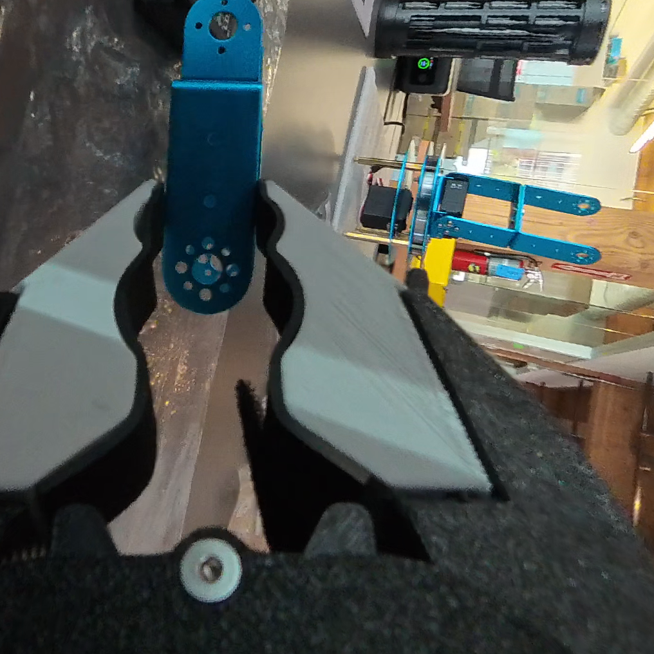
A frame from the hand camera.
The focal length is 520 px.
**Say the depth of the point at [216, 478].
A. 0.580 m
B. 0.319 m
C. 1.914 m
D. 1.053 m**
B. 0.319 m

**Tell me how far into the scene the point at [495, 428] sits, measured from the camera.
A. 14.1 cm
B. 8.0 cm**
B. 8.0 cm

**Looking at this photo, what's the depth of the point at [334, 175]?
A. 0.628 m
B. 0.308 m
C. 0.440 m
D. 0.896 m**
C. 0.440 m

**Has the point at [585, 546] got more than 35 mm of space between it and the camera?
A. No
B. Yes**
B. Yes

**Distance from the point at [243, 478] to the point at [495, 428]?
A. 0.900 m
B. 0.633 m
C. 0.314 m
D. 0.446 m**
C. 0.314 m

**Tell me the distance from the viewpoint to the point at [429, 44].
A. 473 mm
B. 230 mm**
A. 473 mm

